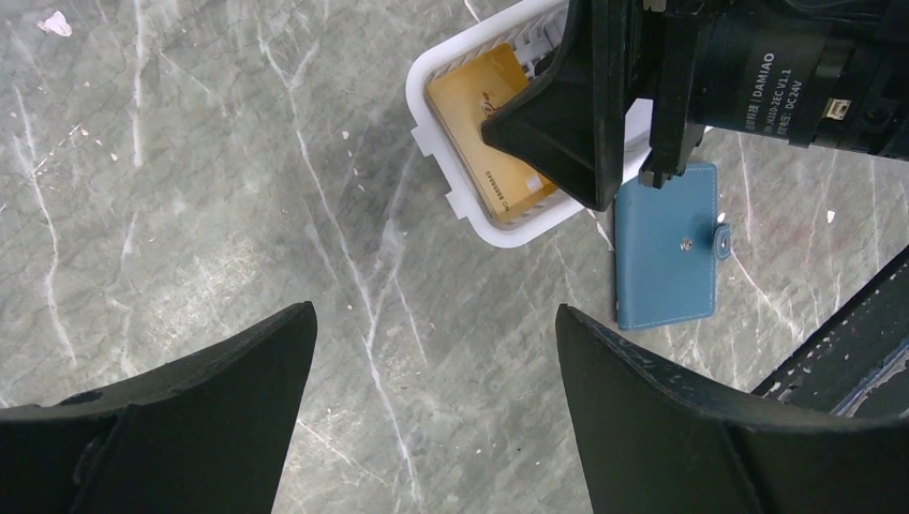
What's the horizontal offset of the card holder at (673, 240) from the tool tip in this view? Right: 0.148 metres.
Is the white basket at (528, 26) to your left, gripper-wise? No.
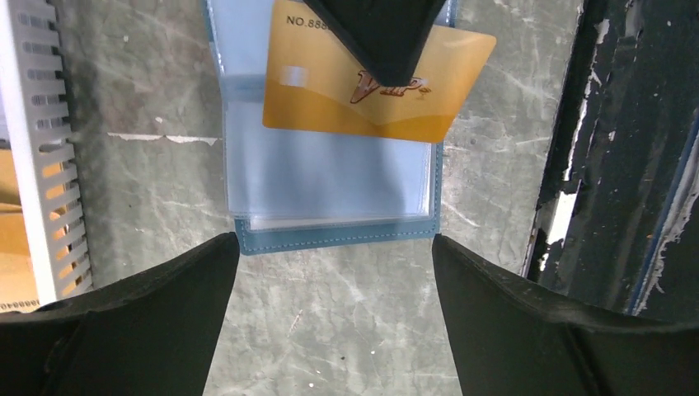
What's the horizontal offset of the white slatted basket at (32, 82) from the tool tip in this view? Left: 0.116 metres.
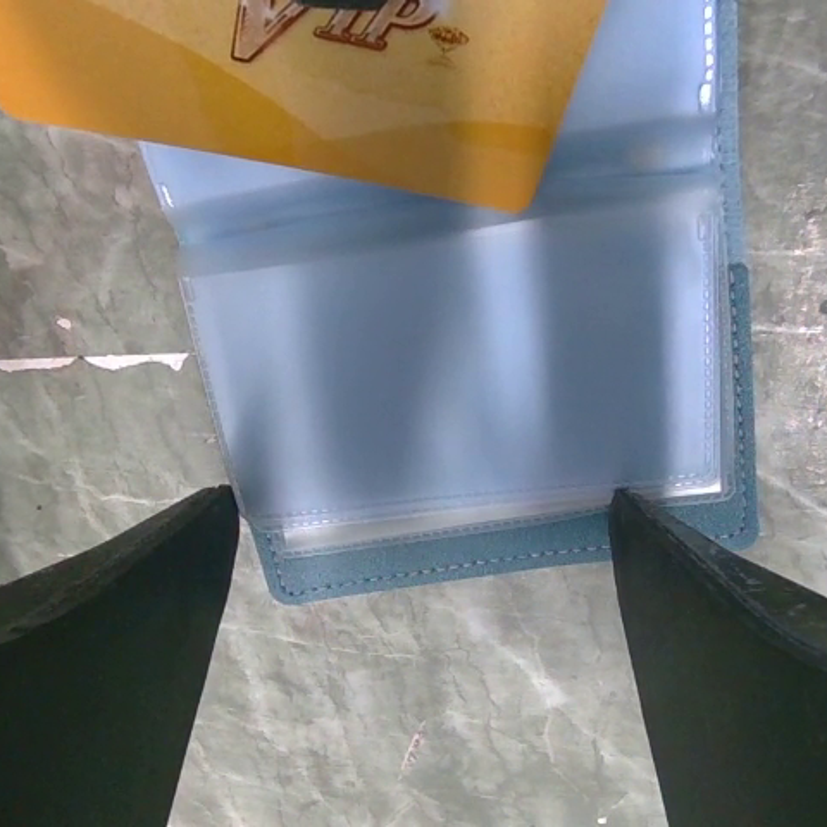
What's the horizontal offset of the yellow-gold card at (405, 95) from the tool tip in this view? Left: 0.001 metres.
